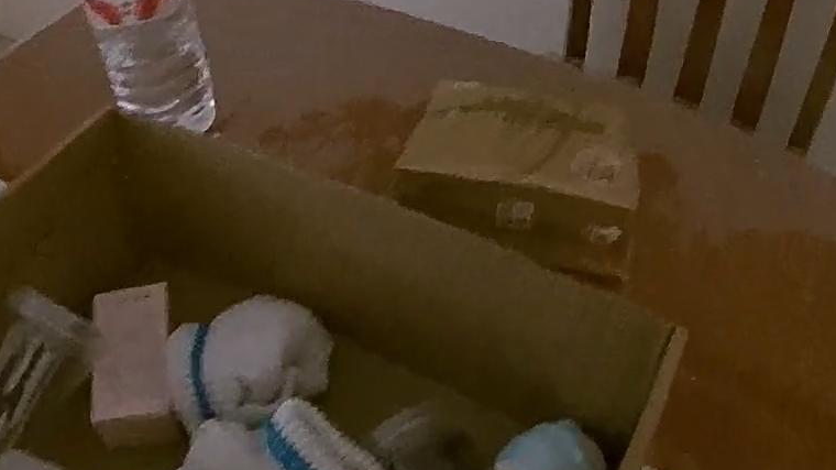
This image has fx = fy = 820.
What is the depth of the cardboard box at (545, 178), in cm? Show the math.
Real span ≈ 12.8 cm
Edge pixels: (403, 149), (638, 197)
Span in the image = √((638 − 403)² + (197 − 149)²) = 240 px
Distance = focal length × real span / span in the image = 820 × 12.8 / 240 = 43.7 cm
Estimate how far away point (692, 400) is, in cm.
39.6
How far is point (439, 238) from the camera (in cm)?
32.6
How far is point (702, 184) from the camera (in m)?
0.496
